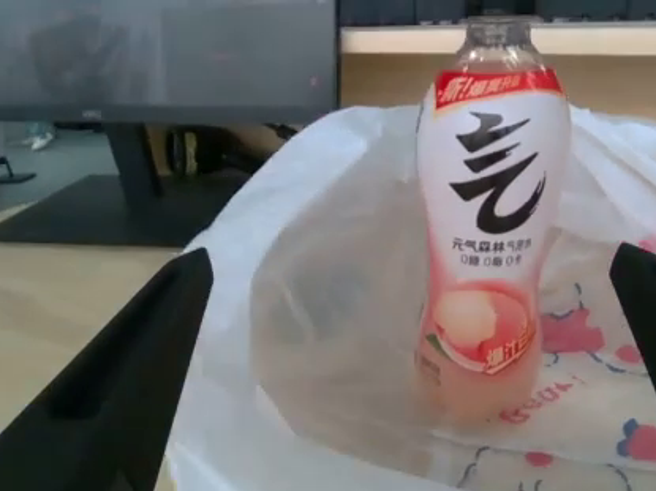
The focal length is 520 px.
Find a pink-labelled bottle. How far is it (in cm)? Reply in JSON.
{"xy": [493, 120], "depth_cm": 19.6}
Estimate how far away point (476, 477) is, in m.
0.240
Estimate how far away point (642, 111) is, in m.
0.454
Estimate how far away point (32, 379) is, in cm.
32.0
